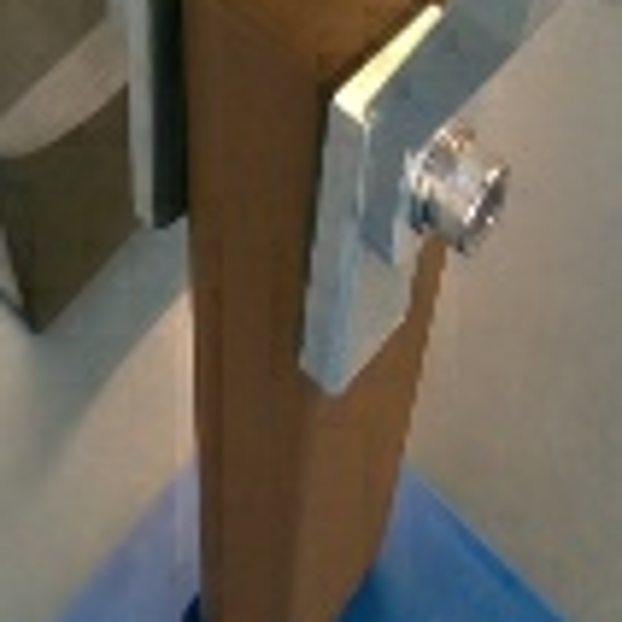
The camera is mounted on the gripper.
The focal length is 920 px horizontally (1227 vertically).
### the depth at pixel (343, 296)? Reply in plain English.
I'd estimate 13.2 cm.

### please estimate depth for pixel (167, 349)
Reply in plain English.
Roughly 35.5 cm from the viewpoint.

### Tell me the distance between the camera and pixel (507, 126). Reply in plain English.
Depth: 41.6 cm.

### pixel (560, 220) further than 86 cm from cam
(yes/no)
No

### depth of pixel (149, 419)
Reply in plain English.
That's 34.0 cm.

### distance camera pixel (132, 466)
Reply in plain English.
33.0 cm or so.

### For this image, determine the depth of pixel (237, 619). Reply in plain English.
About 22.6 cm from the camera.

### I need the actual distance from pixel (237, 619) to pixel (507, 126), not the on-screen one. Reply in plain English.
Close to 24.5 cm.

